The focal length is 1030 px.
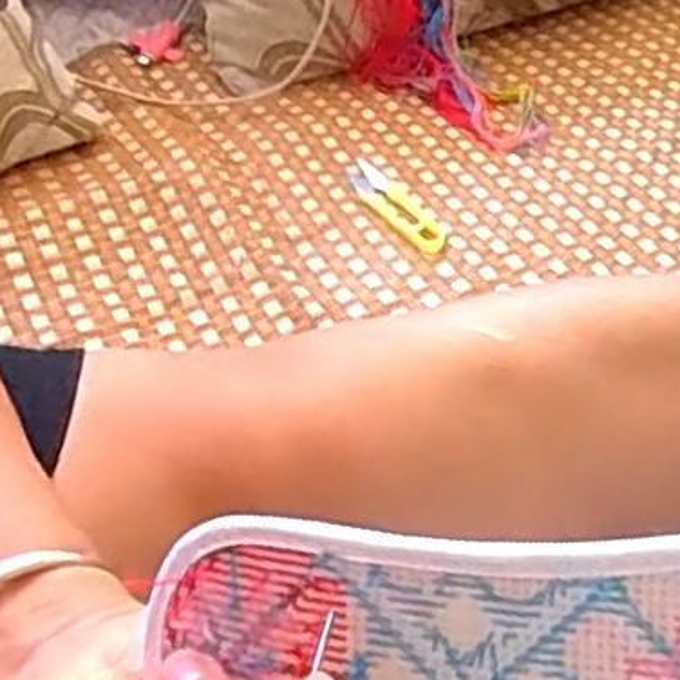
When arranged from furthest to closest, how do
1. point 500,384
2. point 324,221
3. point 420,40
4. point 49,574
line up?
point 420,40 → point 324,221 → point 500,384 → point 49,574

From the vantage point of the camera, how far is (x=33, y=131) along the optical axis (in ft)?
2.113

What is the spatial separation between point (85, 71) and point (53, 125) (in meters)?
0.096

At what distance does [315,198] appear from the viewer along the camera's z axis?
0.653 meters

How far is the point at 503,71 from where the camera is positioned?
2.456 feet

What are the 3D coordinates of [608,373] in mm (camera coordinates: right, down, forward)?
(118, 14, 452)

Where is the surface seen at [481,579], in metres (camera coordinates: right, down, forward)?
(0.030, 0.050, 0.227)

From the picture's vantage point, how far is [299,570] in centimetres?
24.3

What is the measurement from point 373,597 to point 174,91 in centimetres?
56.1

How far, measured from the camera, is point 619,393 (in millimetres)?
449

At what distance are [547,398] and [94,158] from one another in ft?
1.188

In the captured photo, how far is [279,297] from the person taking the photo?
0.602m

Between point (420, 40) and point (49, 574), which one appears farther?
point (420, 40)

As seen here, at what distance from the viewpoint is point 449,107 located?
0.707 m

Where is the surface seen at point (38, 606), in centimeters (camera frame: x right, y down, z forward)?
(-7.9, 6.9, 29.0)

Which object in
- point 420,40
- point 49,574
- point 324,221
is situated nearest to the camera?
point 49,574

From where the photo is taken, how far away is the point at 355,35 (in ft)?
2.343

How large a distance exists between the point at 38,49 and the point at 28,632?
0.466 metres

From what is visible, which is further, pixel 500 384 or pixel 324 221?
pixel 324 221

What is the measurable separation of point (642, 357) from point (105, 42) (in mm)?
512

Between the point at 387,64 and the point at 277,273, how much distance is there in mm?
206

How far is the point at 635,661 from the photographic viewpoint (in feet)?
0.723
